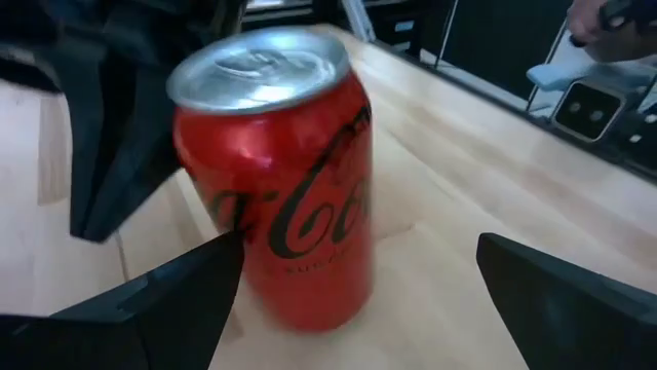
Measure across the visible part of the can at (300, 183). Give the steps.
Actual size ≈ 12.6 cm
Opposite edges: (231, 37), (359, 308)
Apparent size = √((359 - 231)² + (308 - 37)²) = 300 px
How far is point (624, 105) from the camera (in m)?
0.262
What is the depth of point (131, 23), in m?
0.145
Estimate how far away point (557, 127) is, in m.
0.304
